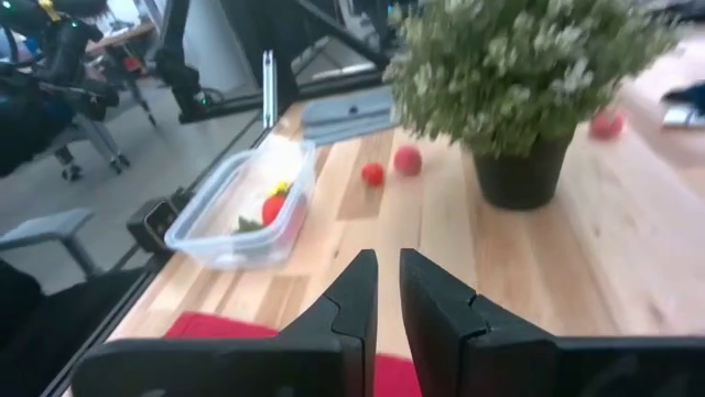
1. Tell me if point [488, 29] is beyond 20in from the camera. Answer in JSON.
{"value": false}
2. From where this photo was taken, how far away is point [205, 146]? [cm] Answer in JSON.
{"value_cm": 327.9}
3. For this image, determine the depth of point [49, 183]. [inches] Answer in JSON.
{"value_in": 136.0}
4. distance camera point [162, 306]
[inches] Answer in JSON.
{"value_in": 13.1}
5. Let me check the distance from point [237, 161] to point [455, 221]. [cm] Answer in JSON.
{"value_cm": 27.1}
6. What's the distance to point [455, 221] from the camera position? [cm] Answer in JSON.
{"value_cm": 32.9}
